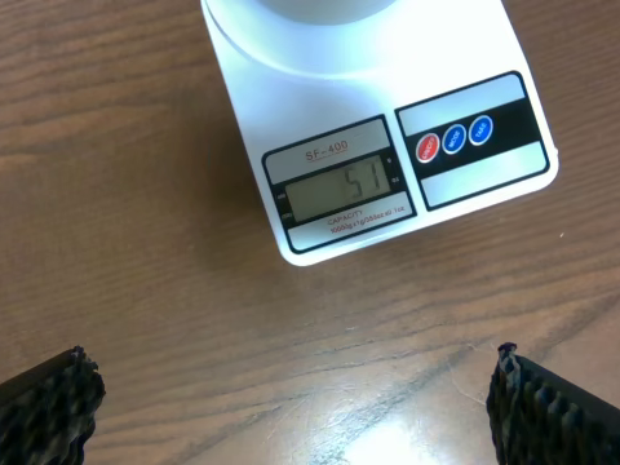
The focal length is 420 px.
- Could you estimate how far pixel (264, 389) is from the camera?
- 22.7 centimetres
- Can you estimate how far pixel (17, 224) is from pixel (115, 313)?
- 8.1 centimetres
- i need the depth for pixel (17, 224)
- 24.1 centimetres
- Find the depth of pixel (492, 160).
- 21.9 centimetres
